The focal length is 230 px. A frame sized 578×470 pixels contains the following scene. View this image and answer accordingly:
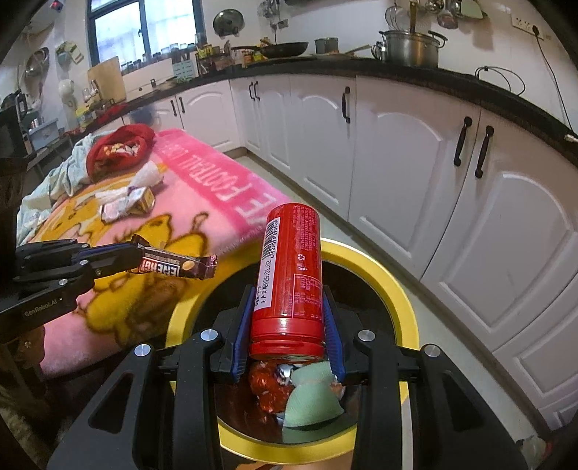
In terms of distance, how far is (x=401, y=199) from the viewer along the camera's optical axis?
624 mm

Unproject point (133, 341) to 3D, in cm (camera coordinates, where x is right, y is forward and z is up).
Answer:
(-19.1, 20.4, -13.1)

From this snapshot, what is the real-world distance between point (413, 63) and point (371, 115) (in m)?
0.38

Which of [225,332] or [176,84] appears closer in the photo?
[225,332]

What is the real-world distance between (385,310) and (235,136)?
1.73 m

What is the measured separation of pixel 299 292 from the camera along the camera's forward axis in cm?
9.8

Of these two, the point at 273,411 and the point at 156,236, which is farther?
the point at 273,411

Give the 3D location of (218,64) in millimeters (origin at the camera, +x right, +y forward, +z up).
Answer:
(-626, 1525, 1540)

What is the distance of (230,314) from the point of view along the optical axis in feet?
0.31

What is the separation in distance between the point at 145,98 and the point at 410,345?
5.819ft

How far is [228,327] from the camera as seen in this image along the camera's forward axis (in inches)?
3.29

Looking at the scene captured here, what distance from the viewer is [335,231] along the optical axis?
101.5cm

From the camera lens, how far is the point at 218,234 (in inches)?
10.08

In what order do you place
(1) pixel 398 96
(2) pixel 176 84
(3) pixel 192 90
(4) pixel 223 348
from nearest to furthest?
(4) pixel 223 348 → (1) pixel 398 96 → (3) pixel 192 90 → (2) pixel 176 84

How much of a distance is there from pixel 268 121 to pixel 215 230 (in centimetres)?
111.0

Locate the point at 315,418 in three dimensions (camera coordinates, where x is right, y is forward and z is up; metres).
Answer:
(0.036, 0.229, -0.248)

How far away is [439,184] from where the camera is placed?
479 mm

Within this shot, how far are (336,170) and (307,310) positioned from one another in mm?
836

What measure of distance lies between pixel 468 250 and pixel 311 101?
75.4 cm

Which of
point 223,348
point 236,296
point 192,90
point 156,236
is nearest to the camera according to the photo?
point 223,348

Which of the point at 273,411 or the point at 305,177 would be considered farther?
the point at 305,177

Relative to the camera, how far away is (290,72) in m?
0.76

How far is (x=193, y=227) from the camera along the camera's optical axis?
0.27m
